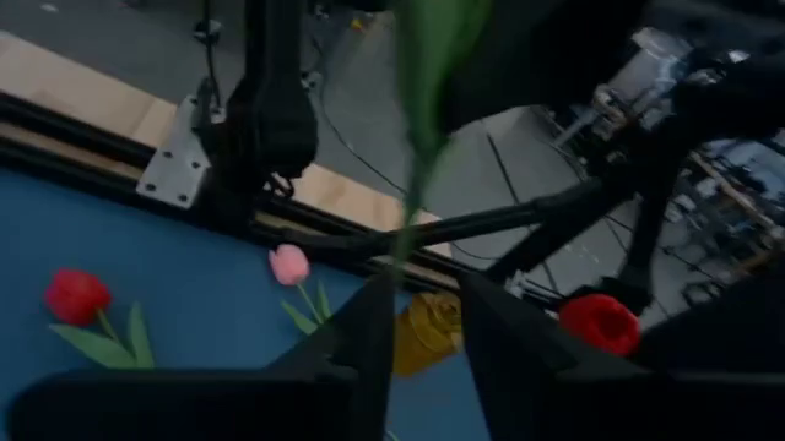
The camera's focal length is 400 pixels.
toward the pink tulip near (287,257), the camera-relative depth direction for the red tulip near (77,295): farther
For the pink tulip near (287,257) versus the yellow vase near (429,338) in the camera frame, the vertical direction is up.
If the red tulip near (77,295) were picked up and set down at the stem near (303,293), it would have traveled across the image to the right.
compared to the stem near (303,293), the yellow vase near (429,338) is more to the right in this shot.
